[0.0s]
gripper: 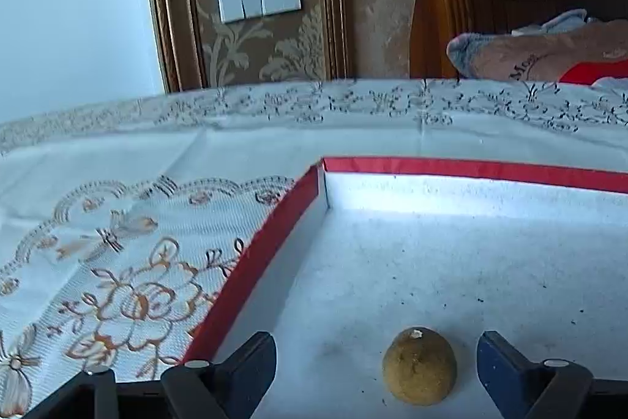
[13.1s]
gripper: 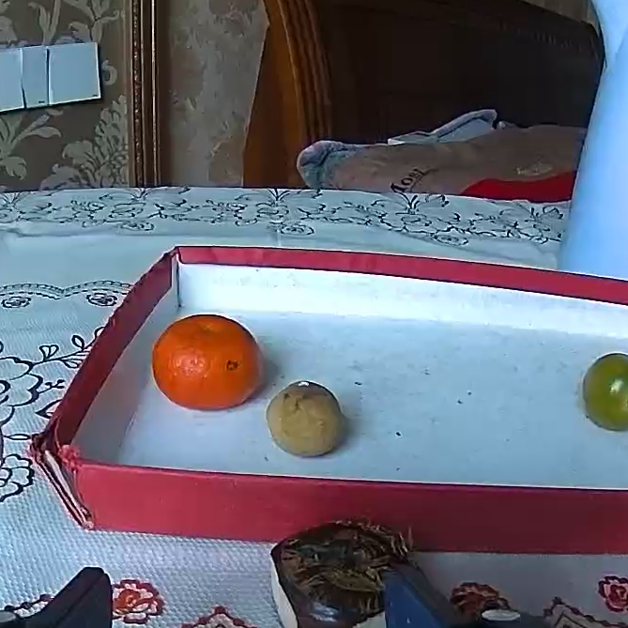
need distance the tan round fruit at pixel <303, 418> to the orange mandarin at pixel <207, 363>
2 in.

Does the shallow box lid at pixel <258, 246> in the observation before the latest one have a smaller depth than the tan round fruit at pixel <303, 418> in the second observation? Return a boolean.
True

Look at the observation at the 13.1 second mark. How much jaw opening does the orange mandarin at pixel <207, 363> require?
2 in.

